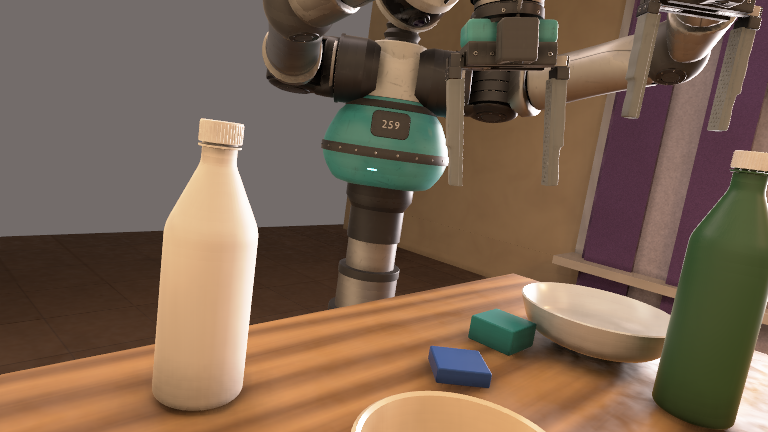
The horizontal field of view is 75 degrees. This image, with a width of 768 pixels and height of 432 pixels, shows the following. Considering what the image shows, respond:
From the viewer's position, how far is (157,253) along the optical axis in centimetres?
375.3

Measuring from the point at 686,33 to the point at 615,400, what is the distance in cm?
45.6

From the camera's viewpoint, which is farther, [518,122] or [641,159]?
[518,122]

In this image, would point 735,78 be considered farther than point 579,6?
No

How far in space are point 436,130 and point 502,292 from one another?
11.97 inches

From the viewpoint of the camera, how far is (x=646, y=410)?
0.492 metres

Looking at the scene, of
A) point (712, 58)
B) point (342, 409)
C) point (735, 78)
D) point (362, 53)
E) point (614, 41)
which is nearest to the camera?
point (342, 409)

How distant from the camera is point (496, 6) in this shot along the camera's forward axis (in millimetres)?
436

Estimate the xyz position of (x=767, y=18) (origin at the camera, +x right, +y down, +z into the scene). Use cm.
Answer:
(217.9, -112.2, 285.5)

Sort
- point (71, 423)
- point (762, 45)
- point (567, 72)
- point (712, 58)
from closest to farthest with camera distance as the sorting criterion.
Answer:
1. point (71, 423)
2. point (567, 72)
3. point (762, 45)
4. point (712, 58)

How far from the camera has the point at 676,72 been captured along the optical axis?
687 mm

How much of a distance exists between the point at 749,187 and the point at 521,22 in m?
0.258

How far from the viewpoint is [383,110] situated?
861 millimetres

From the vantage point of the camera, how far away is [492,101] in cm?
86.4

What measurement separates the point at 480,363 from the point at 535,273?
3.837 metres

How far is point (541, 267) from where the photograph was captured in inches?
161.99

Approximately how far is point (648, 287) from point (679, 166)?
2.655 ft

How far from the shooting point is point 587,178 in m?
3.848

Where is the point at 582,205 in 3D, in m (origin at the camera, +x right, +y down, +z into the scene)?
(1.531, -0.081, 3.877)

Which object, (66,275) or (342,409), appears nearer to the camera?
(342,409)

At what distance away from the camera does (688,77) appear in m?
0.695

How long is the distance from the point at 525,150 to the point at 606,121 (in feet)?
2.246

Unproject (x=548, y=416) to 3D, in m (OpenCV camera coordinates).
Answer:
(0.148, 0.181, 0.453)
